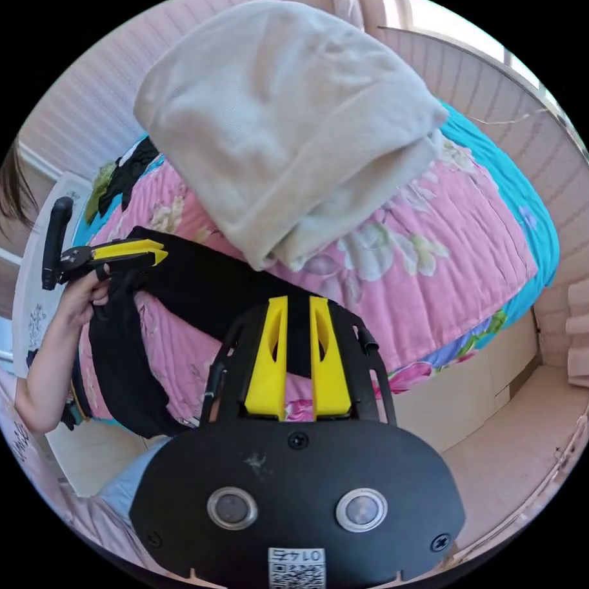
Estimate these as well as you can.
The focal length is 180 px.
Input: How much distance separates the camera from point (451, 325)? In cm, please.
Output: Approx. 17.2 centimeters
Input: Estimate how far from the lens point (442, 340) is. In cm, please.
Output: Approx. 17.4 centimeters
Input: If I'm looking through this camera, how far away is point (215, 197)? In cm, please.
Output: Approx. 15.1 centimeters
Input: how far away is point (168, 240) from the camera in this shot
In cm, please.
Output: Approx. 29.3 centimeters
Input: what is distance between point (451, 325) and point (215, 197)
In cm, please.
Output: Approx. 30.5 centimeters
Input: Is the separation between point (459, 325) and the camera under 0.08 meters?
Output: Nope
